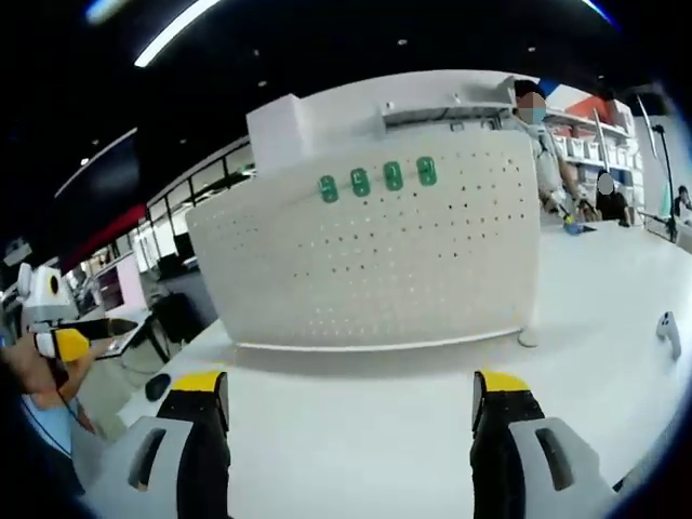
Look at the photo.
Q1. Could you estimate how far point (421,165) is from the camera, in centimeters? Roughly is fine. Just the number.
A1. 30

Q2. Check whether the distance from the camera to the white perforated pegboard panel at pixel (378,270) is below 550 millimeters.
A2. yes

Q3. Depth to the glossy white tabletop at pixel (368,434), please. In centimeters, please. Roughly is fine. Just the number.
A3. 26

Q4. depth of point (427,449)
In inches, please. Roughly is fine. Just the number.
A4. 8

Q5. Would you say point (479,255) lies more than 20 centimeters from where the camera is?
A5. yes

